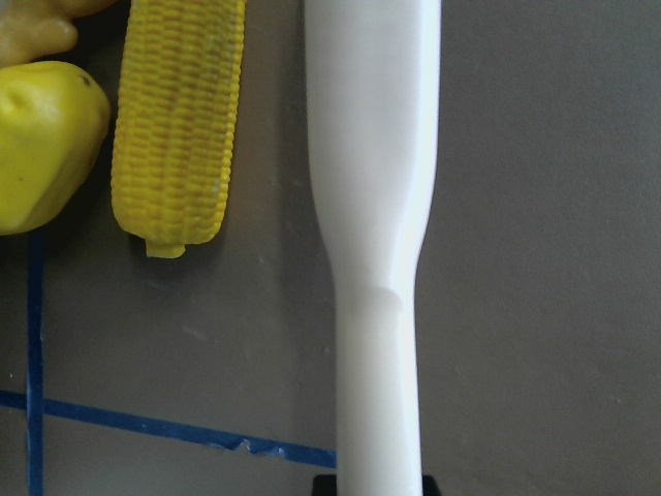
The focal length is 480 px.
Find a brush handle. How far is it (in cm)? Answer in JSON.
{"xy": [372, 154], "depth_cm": 12.7}
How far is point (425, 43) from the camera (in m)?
0.135
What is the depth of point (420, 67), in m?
0.133
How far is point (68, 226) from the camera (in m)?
0.261
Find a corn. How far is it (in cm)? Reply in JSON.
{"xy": [177, 124], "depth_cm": 20.8}
